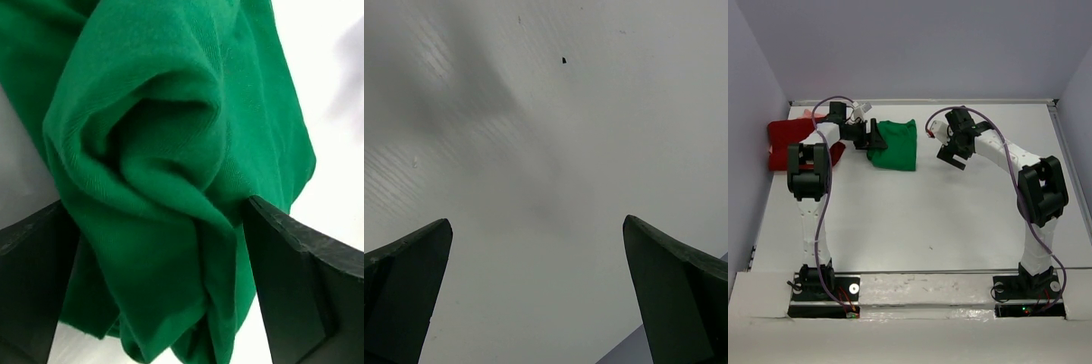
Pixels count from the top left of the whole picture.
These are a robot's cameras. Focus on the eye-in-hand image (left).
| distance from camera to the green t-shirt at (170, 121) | 0.098 m. |
